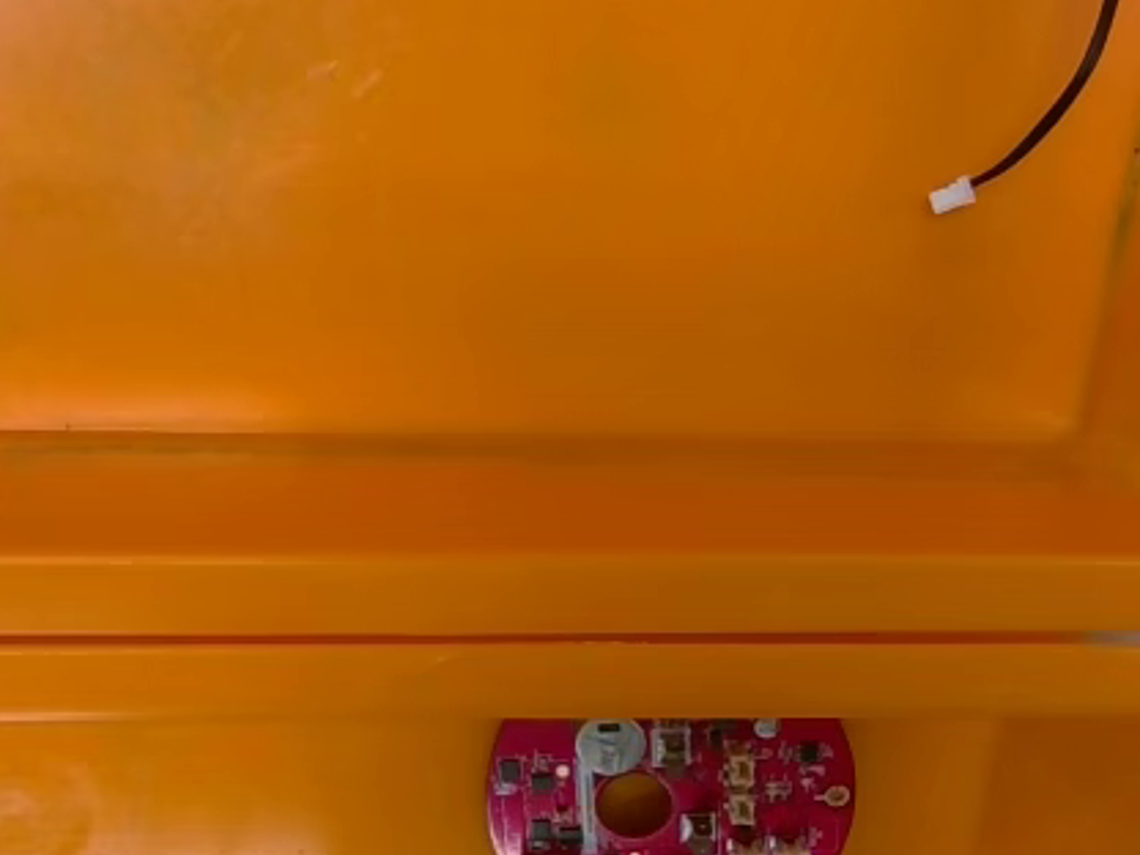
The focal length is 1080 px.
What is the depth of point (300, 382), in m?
0.24
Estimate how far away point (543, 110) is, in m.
0.22
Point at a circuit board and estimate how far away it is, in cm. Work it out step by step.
Location: (579, 826)
Edge pixels: (494, 839), (845, 836)
Size in pixels = √((845 − 494)² + (839 − 836)²) = 351 px
Actual size ≈ 8.9 cm
Depth = focal length × actual size / size in pixels = 1080 × 8.9 / 351 = 27.4 cm
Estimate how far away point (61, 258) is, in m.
0.22
